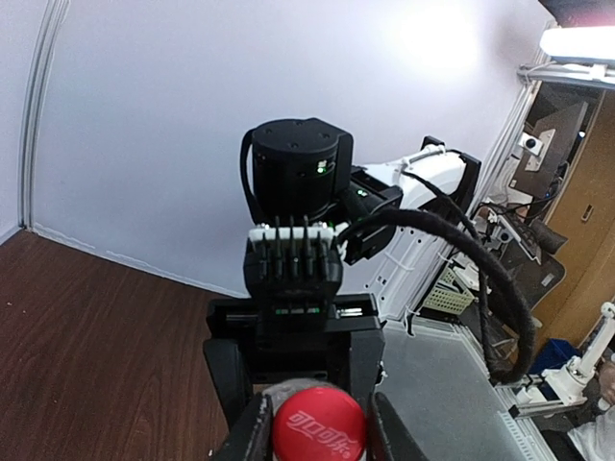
Input: What's the range from the camera to point column 280, row 294?
[1] 9.3 inches
[2] 5.1 inches
[3] 17.0 inches
Output: [2] 5.1 inches
Input: I want to know how far point column 381, row 263 is from the camera.
[1] 14.8 inches
[2] 21.0 inches
Output: [2] 21.0 inches
Input: Which object, point column 477, row 443 or point column 152, row 417, has more distance to the camera?
[1] point column 477, row 443
[2] point column 152, row 417
Output: [1] point column 477, row 443
Input: how far away is point column 92, row 107 from the camera in this shot
[1] 20.1 inches
[2] 10.3 inches
[3] 76.7 inches
[4] 39.2 inches
Output: [1] 20.1 inches
Input: Tell which is farther away: point column 498, row 215 or point column 572, row 186.
[1] point column 498, row 215
[2] point column 572, row 186
Output: [2] point column 572, row 186
